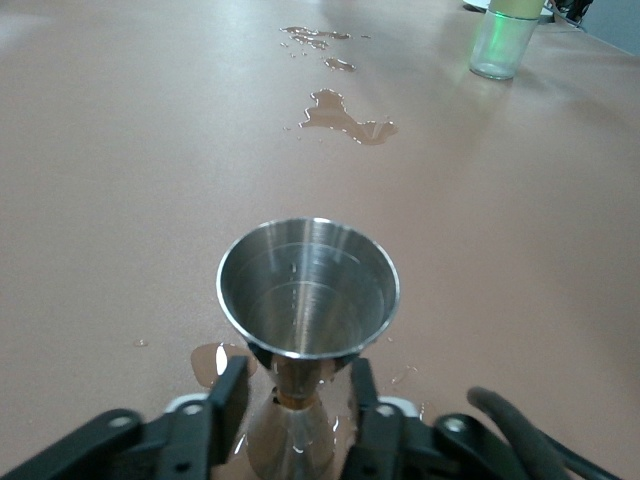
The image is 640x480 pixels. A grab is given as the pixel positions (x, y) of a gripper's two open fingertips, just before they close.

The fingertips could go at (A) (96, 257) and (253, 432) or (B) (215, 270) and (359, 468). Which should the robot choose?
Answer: B

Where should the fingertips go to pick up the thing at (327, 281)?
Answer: [[192, 326], [413, 347]]

